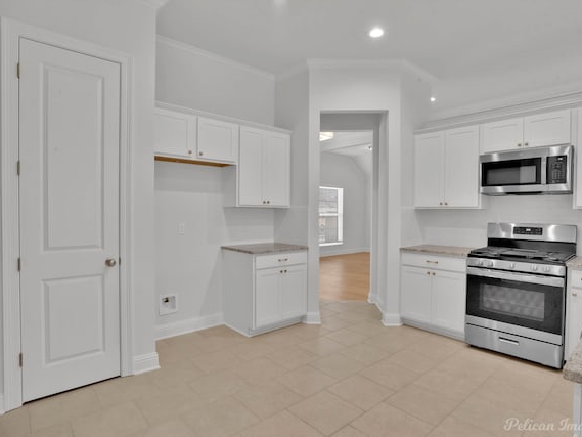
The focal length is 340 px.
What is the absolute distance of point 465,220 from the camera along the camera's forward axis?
4.00 m

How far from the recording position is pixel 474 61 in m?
3.91

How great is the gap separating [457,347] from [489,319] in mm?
405

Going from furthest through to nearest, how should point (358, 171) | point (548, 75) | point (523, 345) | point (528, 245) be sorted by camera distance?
point (358, 171) → point (548, 75) → point (528, 245) → point (523, 345)

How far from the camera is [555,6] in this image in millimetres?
2817

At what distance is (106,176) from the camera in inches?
101

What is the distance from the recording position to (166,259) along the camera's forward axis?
348cm

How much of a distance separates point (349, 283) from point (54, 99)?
5050 millimetres

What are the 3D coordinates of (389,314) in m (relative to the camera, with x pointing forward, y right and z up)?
(3.94, 1.12, -1.10)

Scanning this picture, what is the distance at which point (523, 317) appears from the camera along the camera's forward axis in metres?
3.01

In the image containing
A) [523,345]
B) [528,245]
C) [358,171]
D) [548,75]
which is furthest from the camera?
[358,171]

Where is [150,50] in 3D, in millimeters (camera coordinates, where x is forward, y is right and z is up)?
(2768, -1129, 1352)

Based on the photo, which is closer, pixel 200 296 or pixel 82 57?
pixel 82 57

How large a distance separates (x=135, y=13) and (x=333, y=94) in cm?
215

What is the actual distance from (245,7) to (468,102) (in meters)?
3.85

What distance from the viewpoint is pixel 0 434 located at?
6.47ft

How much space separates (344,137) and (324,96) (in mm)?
4150

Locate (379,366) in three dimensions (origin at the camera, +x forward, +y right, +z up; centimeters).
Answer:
(289, 75, -125)

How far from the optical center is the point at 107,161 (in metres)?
2.58

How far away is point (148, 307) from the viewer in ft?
9.14

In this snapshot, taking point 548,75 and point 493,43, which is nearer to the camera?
point 493,43

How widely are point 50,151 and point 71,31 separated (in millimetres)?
865

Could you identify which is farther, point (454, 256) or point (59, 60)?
point (454, 256)
